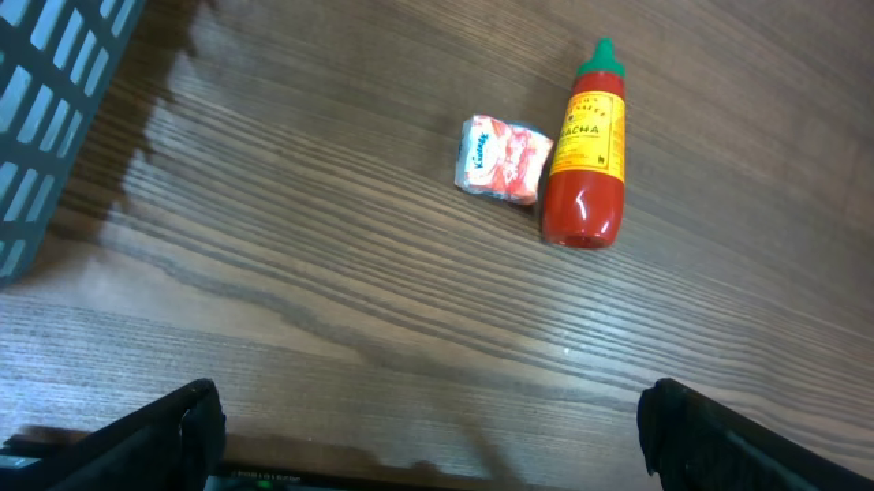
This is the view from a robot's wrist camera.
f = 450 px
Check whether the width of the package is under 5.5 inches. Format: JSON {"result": true}
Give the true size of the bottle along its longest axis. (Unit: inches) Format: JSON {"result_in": 7.0}
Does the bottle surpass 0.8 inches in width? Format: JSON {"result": true}
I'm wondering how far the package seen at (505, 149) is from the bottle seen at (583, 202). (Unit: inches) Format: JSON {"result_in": 2.8}
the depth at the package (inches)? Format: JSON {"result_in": 13.2}
